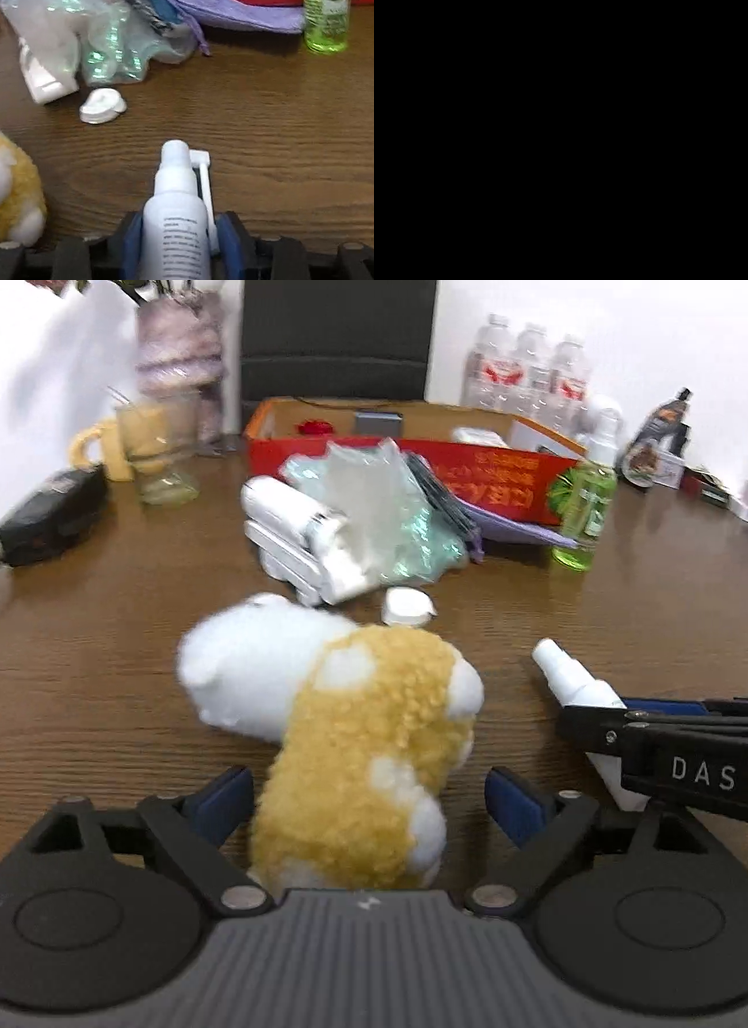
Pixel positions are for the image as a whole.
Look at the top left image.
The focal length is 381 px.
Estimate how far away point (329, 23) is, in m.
0.238
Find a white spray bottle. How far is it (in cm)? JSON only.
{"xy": [179, 254], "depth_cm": 12.0}
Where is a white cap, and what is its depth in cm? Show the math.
Position in the image: (102, 107)
Opposite edges: (79, 111), (124, 99)
Size in the image = √((124 − 79)² + (111 − 99)²) = 47 px
Actual size ≈ 3.1 cm
Distance = focal length × actual size ÷ size in the image = 381 × 3.1 ÷ 47 = 25.1 cm
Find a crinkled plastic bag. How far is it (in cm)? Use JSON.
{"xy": [89, 24], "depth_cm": 23.1}
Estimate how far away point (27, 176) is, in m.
0.165
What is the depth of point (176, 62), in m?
0.275
